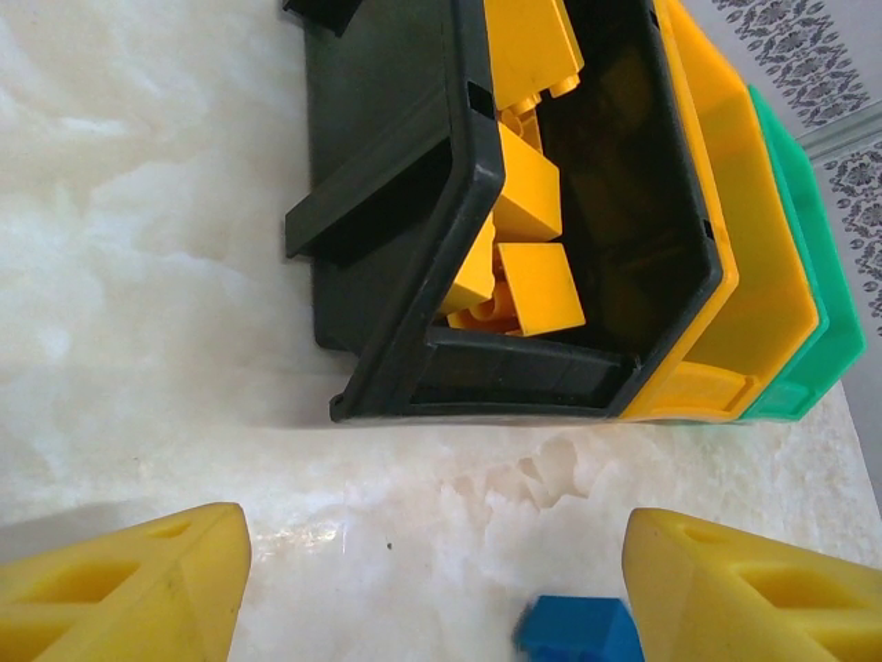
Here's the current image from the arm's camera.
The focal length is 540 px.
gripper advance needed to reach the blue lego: 4.7 cm
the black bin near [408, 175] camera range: 11.8 cm
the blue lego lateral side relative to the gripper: Right
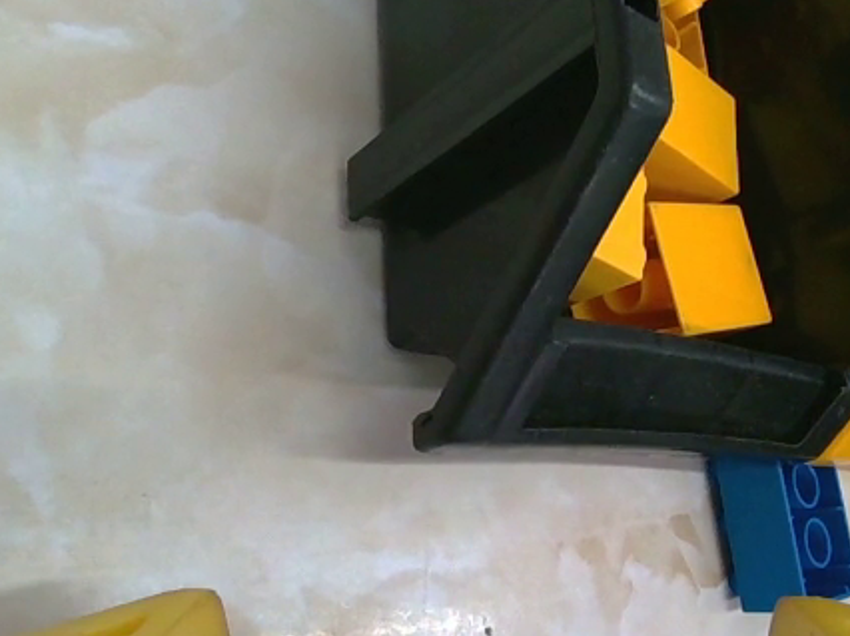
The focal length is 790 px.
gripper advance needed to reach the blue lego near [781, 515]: 9.6 cm
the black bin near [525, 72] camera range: 12.0 cm
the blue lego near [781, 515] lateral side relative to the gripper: Right
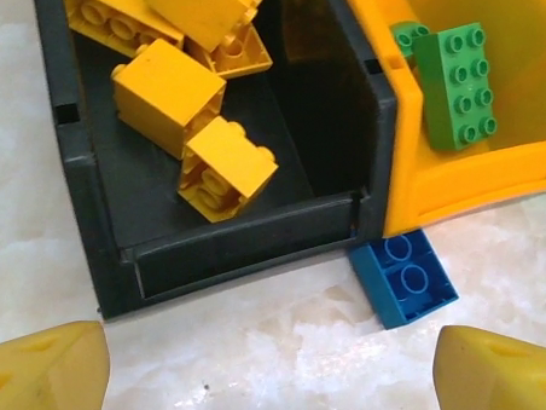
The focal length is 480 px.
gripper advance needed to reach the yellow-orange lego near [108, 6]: 16.4 cm
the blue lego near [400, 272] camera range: 21.5 cm
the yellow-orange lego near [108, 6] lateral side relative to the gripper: Left
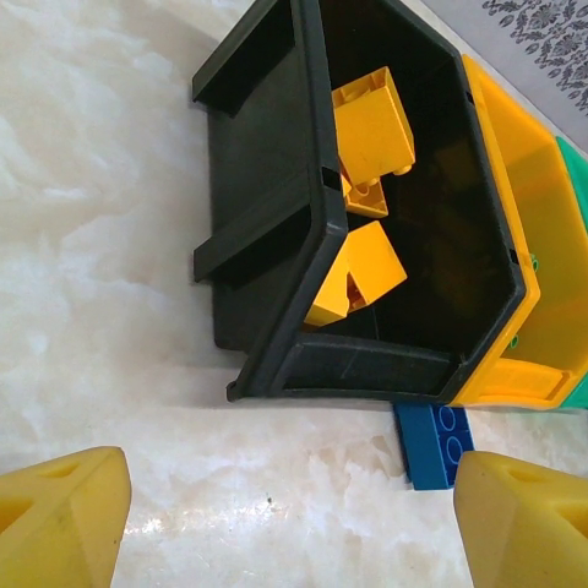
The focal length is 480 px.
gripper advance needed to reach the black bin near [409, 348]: 10.0 cm
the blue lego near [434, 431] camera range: 22.8 cm
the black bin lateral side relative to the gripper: Right
